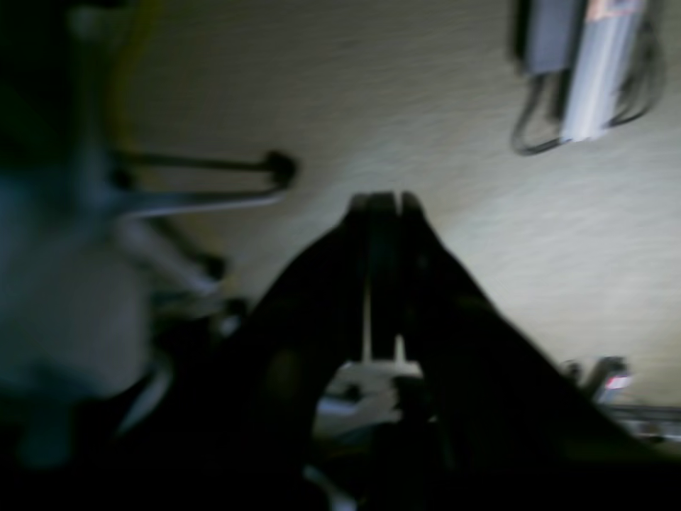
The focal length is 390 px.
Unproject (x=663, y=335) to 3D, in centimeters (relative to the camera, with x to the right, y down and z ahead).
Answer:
(95.8, 23.7, 103.1)

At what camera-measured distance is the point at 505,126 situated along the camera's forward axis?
0.726 meters

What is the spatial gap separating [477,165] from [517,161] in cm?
8.1

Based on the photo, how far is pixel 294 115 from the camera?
2.643 feet

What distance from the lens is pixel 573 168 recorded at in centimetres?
75.6

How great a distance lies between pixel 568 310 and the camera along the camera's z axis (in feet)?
3.390

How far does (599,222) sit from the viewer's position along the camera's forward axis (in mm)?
829

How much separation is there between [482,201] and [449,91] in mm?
263

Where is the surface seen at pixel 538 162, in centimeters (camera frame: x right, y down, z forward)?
(41.4, -19.5, 76.2)

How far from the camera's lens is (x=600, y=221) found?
0.825 meters

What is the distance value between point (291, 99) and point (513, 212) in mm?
543

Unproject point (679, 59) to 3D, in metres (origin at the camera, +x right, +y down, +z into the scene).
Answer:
(0.570, -0.330, 0.583)

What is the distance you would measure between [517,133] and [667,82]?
260mm

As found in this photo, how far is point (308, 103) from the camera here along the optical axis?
0.782m

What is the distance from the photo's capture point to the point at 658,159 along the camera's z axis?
0.705 metres

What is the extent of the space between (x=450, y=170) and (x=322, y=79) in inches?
12.56

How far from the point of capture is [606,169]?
0.744 meters

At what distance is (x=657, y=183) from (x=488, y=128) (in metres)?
0.389
